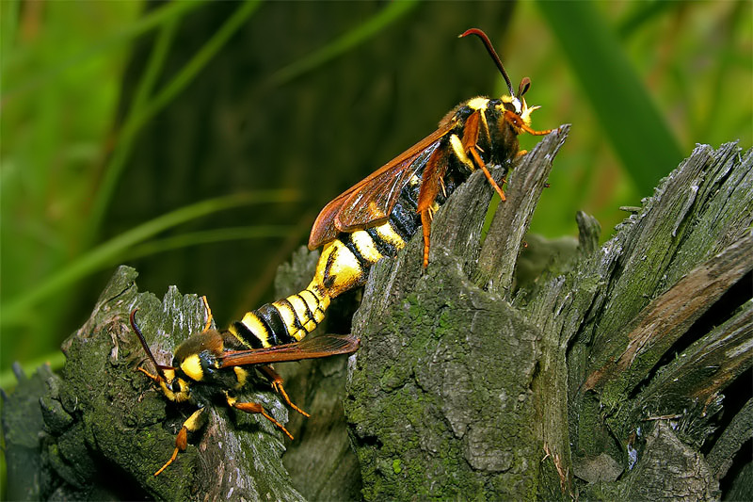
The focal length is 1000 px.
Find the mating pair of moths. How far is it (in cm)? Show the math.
Position in the image: (345, 254)
Edge pixels: (157, 473), (530, 81)
Apparent size = sqrt((530 - 157)^2 + (473 - 81)^2) = 541 px
Actual size ≈ 4.9 cm
Depth = focal length * actual size / apparent size = 1000 * 4.9 / 541 = 9.1 cm
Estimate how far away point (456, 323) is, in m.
0.076
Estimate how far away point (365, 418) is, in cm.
7.7
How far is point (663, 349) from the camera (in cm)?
7.9
